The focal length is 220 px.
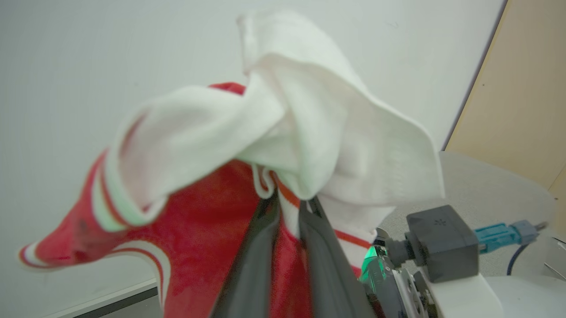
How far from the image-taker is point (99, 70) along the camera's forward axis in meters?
0.37

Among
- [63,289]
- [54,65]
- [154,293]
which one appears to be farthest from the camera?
[154,293]

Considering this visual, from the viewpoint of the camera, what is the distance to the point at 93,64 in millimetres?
359

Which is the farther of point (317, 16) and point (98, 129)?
point (317, 16)

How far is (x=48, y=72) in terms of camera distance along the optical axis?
32.9cm

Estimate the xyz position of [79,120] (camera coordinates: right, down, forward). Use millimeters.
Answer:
(-374, -91, 378)

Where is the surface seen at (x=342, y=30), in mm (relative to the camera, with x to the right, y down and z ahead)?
(175, -411, 621)

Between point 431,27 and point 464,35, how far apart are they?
1.196ft

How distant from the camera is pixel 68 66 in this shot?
13.41 inches

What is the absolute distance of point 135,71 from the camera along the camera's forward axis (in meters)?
0.40

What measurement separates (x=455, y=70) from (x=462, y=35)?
16.6cm

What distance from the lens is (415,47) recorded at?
838 mm

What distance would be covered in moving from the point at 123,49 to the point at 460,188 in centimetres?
99.5

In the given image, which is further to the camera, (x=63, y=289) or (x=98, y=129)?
(x=63, y=289)

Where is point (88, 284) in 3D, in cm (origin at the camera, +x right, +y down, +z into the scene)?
(-47.7, 28.2, 49.9)

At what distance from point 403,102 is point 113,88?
1.03m

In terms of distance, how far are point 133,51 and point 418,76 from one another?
41.35 inches

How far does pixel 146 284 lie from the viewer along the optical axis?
593 millimetres

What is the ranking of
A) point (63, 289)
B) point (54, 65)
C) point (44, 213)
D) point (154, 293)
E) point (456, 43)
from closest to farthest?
1. point (54, 65)
2. point (44, 213)
3. point (63, 289)
4. point (154, 293)
5. point (456, 43)

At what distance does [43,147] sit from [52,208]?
12.7 cm

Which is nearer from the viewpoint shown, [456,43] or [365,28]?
[365,28]

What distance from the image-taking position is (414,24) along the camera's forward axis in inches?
30.51

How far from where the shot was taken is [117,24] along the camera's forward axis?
13.98 inches
